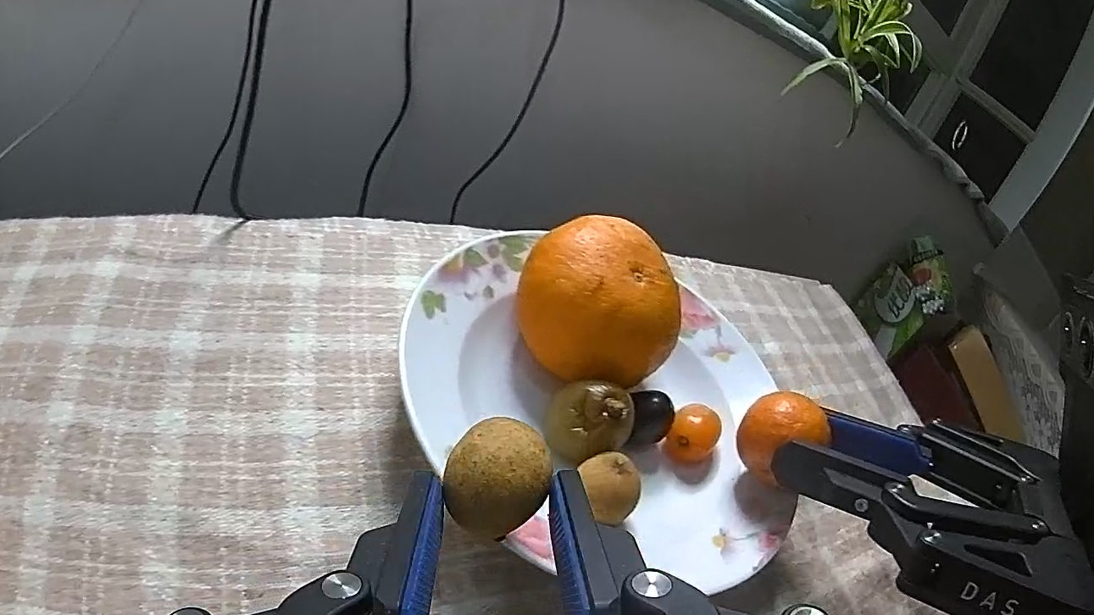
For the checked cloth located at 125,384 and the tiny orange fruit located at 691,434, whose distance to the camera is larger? The tiny orange fruit
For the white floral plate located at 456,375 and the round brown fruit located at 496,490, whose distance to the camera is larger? The white floral plate
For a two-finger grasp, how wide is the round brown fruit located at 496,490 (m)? 0.024 m
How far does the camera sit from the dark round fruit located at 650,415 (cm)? 20.2 cm
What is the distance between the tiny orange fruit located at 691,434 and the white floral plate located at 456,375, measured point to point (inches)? 4.0 in
